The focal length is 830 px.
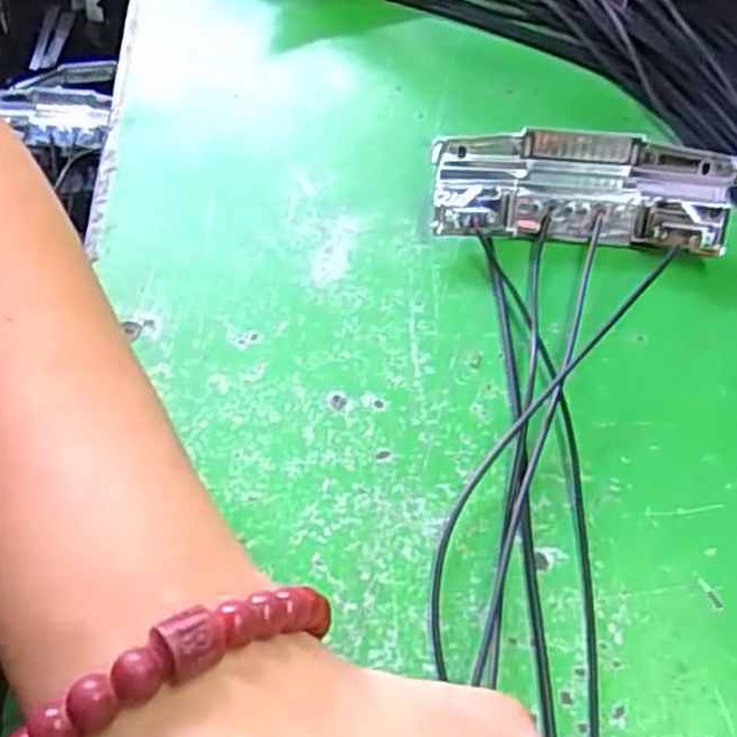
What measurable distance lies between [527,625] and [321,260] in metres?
0.14

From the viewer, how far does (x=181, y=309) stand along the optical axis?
28.6 cm

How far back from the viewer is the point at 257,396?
0.862 feet

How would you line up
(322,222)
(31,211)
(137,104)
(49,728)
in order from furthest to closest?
1. (137,104)
2. (322,222)
3. (31,211)
4. (49,728)

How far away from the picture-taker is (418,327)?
0.897ft

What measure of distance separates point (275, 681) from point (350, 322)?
150 millimetres

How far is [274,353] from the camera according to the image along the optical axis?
27.2cm

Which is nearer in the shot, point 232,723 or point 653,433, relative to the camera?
point 232,723

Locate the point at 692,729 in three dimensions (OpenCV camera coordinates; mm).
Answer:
(78, 86, 199)

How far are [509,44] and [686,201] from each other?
0.13 metres

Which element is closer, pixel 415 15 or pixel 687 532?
pixel 687 532

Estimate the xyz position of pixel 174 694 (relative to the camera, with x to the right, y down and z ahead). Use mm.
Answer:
(-32, 53, 137)

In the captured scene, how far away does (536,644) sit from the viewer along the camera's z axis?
212 millimetres

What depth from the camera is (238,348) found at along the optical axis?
10.81 inches

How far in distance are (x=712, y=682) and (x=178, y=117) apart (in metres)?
0.29

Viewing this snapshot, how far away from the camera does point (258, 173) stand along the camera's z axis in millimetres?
326

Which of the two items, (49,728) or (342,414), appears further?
(342,414)

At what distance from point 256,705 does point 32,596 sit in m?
0.04

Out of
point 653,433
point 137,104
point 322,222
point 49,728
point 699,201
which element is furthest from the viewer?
point 137,104

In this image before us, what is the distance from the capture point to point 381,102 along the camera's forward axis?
1.120 feet

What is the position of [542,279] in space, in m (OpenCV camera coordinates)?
(0.059, -0.030, 0.281)

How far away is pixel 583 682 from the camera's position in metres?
0.21
